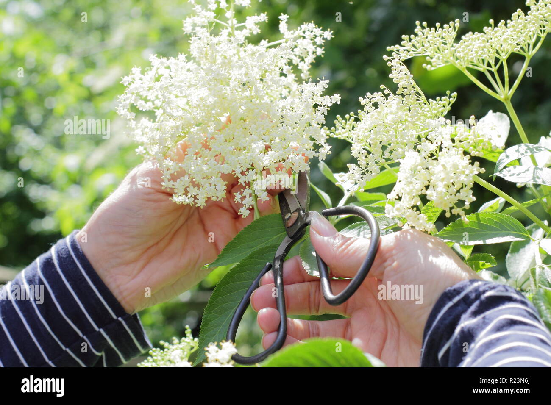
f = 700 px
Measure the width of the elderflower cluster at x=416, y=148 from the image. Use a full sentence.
Side to side, the width of the elderflower cluster at x=416, y=148 is about 9.6 centimeters.
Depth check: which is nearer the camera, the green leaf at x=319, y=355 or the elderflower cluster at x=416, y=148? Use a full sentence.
Of the green leaf at x=319, y=355 and the elderflower cluster at x=416, y=148, the one in front from the camera's view is the green leaf.
